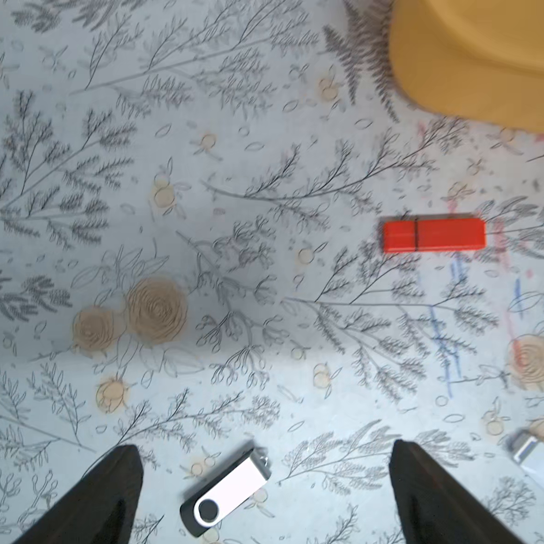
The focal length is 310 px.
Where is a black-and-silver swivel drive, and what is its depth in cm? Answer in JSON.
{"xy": [227, 485], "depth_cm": 17.8}
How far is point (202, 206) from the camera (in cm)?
19.2
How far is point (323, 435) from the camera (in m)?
0.183
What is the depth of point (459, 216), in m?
0.184
